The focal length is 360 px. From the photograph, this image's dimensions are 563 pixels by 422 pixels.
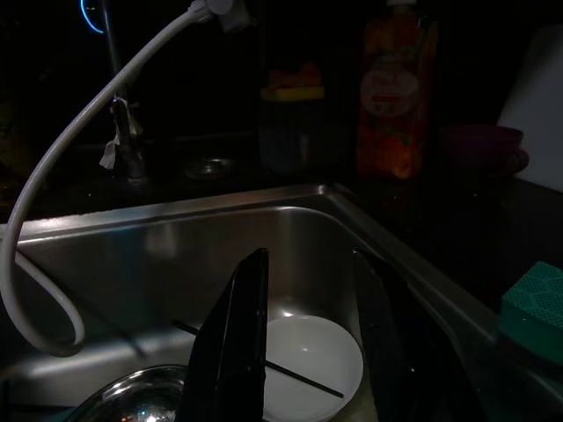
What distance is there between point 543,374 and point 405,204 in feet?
0.759

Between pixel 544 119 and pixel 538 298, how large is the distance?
338mm

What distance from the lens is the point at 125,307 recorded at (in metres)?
0.467

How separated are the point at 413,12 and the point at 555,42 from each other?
0.632 feet

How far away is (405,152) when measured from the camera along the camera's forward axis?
461mm

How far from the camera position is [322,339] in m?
0.452

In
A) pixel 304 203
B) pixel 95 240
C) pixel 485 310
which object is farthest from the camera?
pixel 304 203

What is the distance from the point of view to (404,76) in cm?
42.9

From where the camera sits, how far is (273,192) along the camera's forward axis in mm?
501

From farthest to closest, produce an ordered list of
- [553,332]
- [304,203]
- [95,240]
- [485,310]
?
1. [304,203]
2. [95,240]
3. [485,310]
4. [553,332]

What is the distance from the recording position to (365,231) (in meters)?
0.407

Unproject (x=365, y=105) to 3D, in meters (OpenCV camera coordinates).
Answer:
(0.112, -0.136, 0.468)

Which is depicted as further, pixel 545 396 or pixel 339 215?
pixel 339 215

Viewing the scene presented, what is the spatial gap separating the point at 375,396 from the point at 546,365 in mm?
190

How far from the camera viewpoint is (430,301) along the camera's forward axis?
0.296 meters

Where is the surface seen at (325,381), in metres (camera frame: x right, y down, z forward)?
(0.052, 0.204, 0.413)

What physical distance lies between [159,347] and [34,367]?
0.151 m

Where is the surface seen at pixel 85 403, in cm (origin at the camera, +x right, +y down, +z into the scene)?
(-19.4, 19.4, 34.8)

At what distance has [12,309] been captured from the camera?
11.89 inches

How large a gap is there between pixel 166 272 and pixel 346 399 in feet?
0.881

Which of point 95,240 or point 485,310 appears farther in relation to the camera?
point 95,240

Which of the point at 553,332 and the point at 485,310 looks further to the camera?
the point at 485,310

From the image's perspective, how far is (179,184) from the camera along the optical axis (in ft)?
1.619
